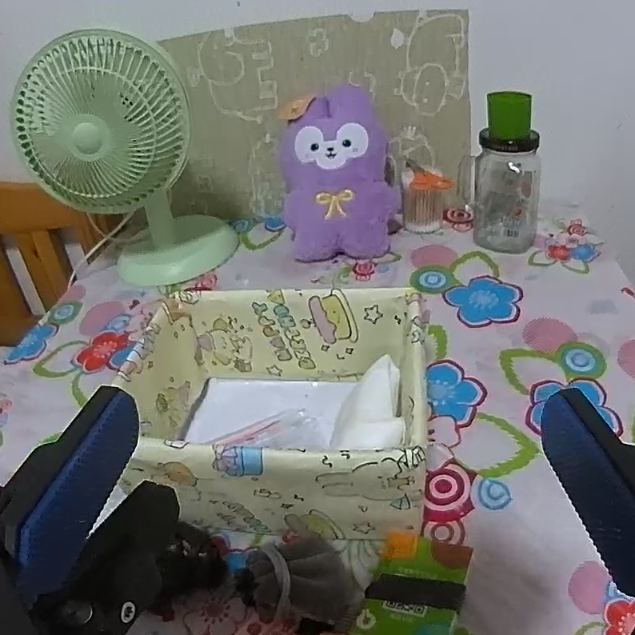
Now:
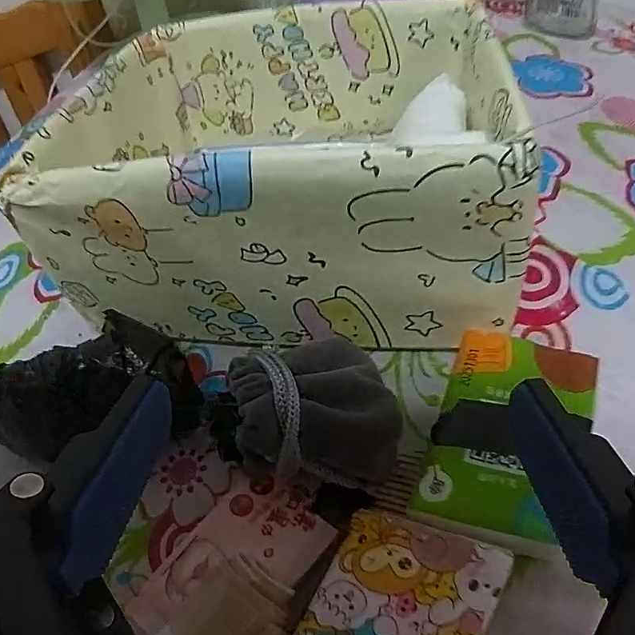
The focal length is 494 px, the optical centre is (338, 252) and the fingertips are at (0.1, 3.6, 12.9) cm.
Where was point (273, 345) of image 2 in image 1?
[271, 535]
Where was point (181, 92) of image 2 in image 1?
[198, 339]
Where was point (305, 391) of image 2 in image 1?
[292, 570]
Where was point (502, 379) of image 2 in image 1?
[408, 562]
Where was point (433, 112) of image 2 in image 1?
[374, 397]
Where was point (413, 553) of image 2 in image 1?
out of view
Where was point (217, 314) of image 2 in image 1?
[236, 518]
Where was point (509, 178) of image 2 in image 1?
[403, 468]
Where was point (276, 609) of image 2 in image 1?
out of view
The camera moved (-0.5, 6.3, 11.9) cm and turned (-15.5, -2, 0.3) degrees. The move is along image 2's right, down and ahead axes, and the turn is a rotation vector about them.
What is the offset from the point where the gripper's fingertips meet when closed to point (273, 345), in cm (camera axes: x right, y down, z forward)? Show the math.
In image 1: (271, 535)
Lens distortion: too large to triangulate
Depth ≈ 20.2 cm
Right of the camera = (x − centre x) × depth / focal length = (273 − 338) × 20.2 / 494 = -2.7 cm
Down from the camera = (y − centre y) × depth / focal length = (345 − 252) × 20.2 / 494 = 3.8 cm
From the fingertips = (right, down, depth) − fingertips = (-2.7, 3.8, 20.2) − (0.1, 3.6, 12.9) = (-2.8, 0.2, 7.3) cm
Between the fingers? no
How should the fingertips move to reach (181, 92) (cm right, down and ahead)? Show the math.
In image 1: (198, 339)
Lens distortion: too large to triangulate
Depth ≈ 28.2 cm
Right of the camera ≈ -9.6 cm
Down from the camera ≈ -9.9 cm
From the fingertips = (right, down, depth) − fingertips = (-9.6, -9.9, 28.2) − (0.1, 3.6, 12.9) = (-9.7, -13.5, 15.3) cm
Between the fingers? no
